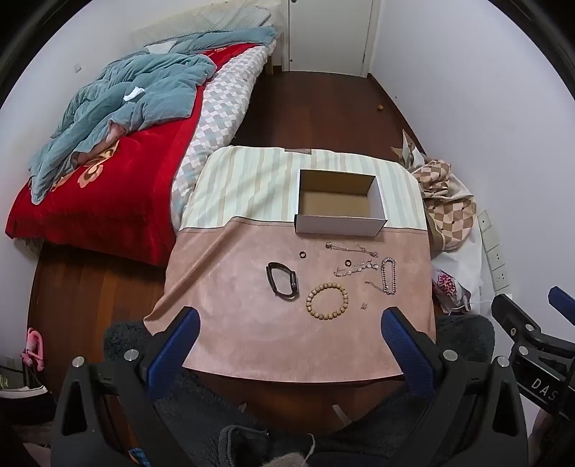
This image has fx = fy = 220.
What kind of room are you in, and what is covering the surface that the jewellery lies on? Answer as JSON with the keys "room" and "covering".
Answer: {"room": "bedroom", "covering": "cloth"}
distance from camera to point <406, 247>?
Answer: about 44.3 cm
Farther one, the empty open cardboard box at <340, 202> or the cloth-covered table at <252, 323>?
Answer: the empty open cardboard box
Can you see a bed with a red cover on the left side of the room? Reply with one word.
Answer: Yes
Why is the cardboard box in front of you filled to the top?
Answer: It isn't filled; the cardboard box is open and empty.
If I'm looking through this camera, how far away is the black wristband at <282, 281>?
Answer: about 41.2 cm
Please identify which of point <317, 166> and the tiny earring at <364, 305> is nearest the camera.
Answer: the tiny earring at <364, 305>
